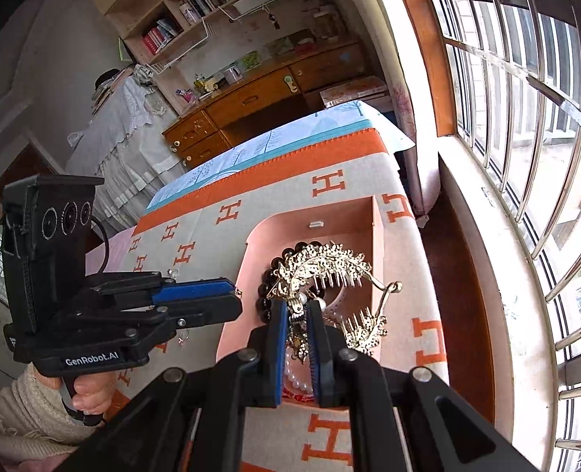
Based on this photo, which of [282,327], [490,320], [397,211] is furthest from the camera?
[490,320]

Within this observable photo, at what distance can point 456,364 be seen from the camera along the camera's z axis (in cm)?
53.0

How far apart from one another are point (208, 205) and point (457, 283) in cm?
79.9

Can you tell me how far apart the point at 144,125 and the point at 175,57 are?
0.538 meters

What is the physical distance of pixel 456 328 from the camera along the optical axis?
597 millimetres

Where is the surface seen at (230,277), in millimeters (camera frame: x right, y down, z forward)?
(-76, 53, 300)

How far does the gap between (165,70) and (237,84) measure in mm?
694

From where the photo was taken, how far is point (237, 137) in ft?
4.262

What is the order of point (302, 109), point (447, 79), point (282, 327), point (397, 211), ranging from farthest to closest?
point (302, 109), point (447, 79), point (397, 211), point (282, 327)

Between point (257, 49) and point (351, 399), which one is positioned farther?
point (257, 49)

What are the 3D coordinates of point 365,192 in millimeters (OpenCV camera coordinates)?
(91, -53, 282)

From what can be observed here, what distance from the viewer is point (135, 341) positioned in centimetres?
9.2

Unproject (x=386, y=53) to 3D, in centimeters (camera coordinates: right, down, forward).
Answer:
(25.1, -48.9, 47.2)

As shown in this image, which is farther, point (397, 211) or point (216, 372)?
point (397, 211)

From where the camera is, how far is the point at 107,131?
1258mm

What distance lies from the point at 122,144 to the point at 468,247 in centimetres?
192.9

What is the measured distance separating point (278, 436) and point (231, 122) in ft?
4.278

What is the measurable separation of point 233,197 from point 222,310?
31.0 cm

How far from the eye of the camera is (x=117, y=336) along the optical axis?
0.296 feet

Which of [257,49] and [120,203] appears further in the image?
[120,203]

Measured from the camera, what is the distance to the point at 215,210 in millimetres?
426

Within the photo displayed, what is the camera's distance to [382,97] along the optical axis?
71.2cm

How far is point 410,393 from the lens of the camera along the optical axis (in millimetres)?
59
